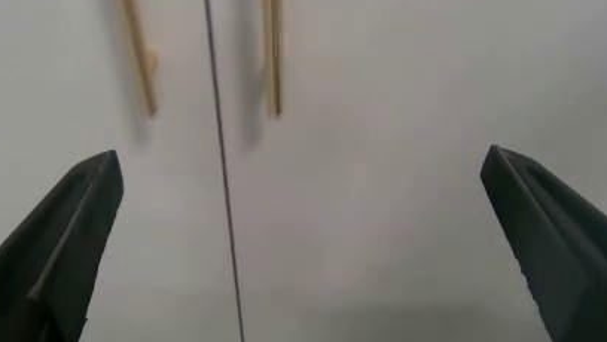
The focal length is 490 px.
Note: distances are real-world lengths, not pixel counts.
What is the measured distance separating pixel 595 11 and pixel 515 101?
0.219 ft

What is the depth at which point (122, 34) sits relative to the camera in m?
0.293

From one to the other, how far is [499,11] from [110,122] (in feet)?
0.858

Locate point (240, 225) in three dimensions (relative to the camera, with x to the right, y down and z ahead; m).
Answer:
(-0.055, 0.046, 0.412)

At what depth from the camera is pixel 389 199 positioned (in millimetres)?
389

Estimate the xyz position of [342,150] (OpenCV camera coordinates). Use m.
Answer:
(0.028, -0.015, 0.356)

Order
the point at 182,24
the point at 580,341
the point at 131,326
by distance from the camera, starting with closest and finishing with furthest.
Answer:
the point at 580,341
the point at 182,24
the point at 131,326

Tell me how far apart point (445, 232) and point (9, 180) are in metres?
0.367

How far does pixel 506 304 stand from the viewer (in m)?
0.495

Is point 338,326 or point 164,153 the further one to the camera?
point 338,326

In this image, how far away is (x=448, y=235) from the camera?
417mm

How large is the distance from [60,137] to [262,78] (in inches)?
6.39

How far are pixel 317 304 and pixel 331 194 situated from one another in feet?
0.529

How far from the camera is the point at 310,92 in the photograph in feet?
1.054

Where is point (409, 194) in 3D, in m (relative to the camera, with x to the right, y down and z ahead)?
(0.082, 0.018, 0.383)

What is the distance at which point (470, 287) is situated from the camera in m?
0.472

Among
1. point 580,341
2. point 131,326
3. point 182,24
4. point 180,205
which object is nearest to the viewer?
point 580,341

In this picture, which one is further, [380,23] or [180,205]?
[180,205]

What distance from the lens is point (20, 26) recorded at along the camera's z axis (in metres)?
0.290

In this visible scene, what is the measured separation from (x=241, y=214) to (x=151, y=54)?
0.157 m

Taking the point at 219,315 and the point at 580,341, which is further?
the point at 219,315

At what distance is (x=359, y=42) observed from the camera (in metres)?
0.299

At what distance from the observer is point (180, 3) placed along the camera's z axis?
28.2 centimetres
